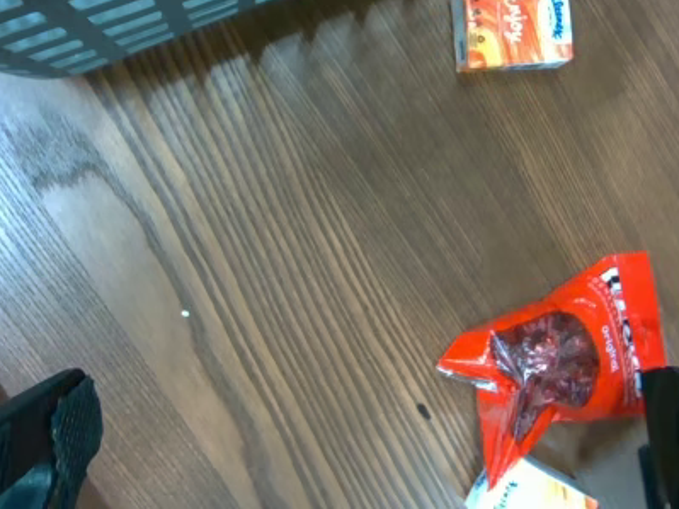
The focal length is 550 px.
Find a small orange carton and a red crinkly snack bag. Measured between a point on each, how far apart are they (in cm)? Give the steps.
Small orange carton: pixel (513, 16), depth: about 35.1 cm
Red crinkly snack bag: pixel (553, 363), depth: about 33.7 cm
Gap across the image: about 21.8 cm
Depth gap = 35.1 - 33.7 = 1.4 cm
Distance = sqrt(gap across the image^2 + depth gap^2) = sqrt(21.8^2 + 1.4^2) = 21.8 cm
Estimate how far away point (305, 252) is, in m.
0.354
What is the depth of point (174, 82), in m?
0.341
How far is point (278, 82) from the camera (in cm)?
35.2
